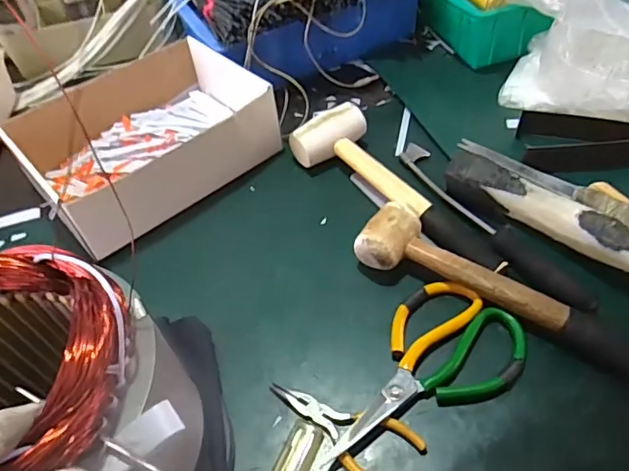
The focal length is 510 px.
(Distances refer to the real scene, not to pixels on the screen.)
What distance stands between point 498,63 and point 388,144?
0.672 ft

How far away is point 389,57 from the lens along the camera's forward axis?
2.309 feet

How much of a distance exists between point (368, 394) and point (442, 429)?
0.198ft

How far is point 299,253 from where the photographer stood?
496mm

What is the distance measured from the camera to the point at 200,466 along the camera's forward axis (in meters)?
0.347

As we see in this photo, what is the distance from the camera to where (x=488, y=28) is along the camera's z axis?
2.039ft

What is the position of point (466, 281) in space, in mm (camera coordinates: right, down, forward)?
(127, 39, 422)

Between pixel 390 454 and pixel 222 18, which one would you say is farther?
pixel 222 18

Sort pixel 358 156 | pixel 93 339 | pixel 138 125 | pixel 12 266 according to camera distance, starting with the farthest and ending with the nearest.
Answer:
1. pixel 138 125
2. pixel 358 156
3. pixel 12 266
4. pixel 93 339

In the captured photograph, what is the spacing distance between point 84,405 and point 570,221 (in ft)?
1.281

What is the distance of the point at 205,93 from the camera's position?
0.675 meters

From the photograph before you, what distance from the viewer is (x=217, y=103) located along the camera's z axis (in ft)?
2.148

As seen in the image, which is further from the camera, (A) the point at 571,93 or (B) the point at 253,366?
(A) the point at 571,93

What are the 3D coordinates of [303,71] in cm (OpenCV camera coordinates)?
(-1.4, -21.8, 68.9)

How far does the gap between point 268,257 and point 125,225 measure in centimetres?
14.3

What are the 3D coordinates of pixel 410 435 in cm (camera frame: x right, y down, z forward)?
(7.0, 14.4, 35.9)

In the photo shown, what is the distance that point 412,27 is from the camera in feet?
2.359

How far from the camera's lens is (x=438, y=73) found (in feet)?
2.199

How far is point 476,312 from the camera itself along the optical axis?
1.370 feet

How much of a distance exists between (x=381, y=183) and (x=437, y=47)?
30.0cm

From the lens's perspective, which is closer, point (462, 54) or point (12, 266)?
point (12, 266)

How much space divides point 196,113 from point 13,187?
247 mm

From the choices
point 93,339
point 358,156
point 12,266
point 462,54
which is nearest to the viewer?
point 93,339
